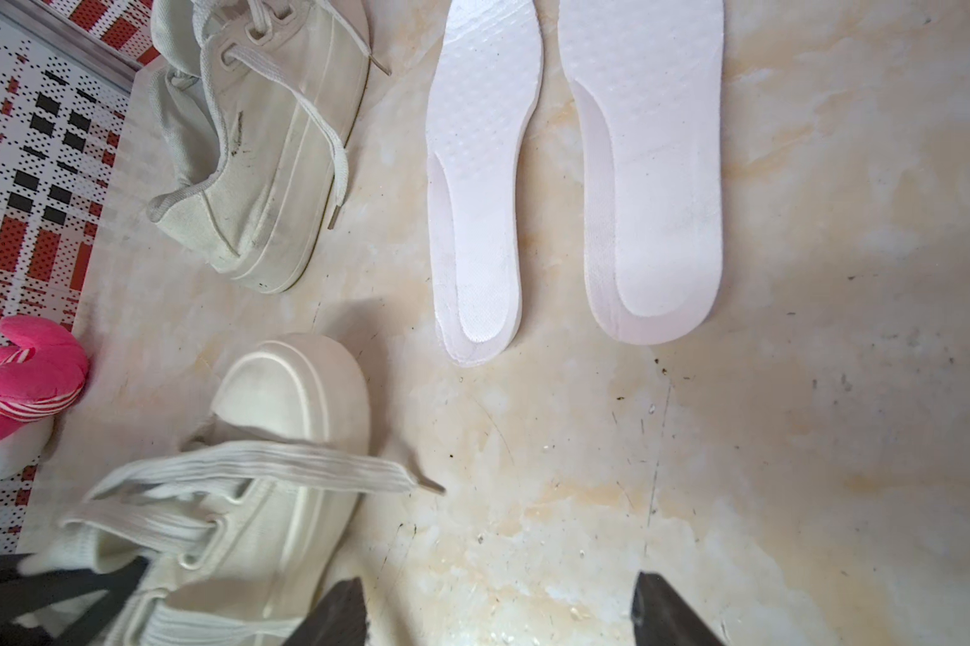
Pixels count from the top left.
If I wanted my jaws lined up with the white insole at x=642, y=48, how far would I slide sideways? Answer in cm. 7.6 to the right
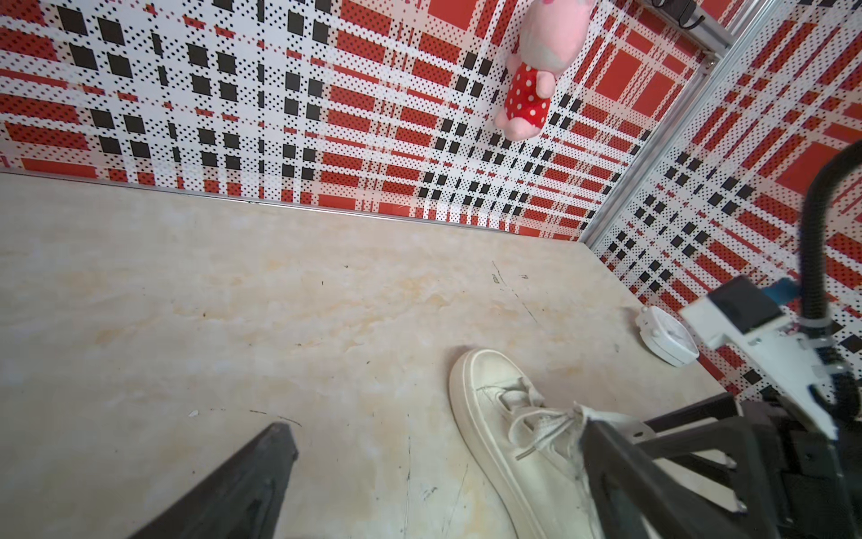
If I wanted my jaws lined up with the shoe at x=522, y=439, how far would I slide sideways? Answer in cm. 7.9 to the right
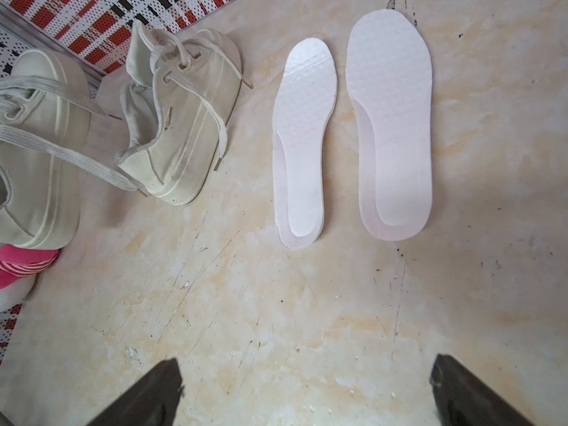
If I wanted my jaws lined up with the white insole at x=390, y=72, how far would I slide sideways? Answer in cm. 8.6 to the right
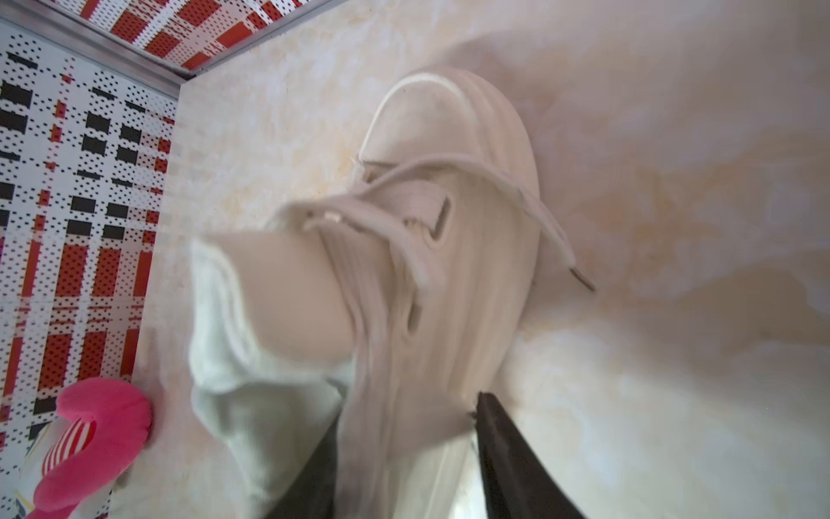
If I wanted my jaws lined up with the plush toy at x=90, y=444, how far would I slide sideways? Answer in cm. 34.3 to the left
